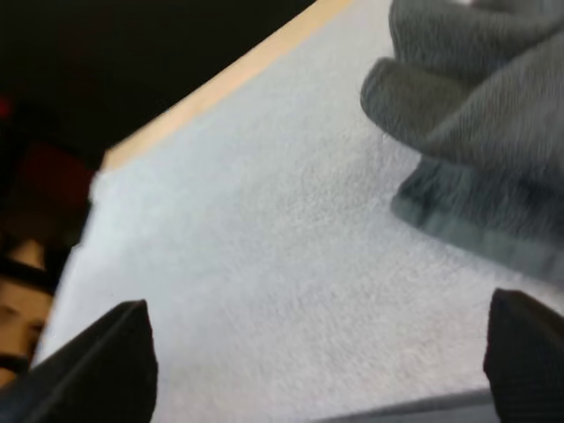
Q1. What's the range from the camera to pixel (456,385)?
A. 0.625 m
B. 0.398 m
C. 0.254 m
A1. C.

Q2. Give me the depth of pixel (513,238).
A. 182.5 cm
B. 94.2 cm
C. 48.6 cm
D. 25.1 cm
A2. D.

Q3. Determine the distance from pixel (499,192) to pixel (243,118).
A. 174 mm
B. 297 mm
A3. B.

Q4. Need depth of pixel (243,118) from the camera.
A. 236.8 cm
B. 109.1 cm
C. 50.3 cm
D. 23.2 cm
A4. C.

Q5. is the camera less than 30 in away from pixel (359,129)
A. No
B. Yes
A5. B.

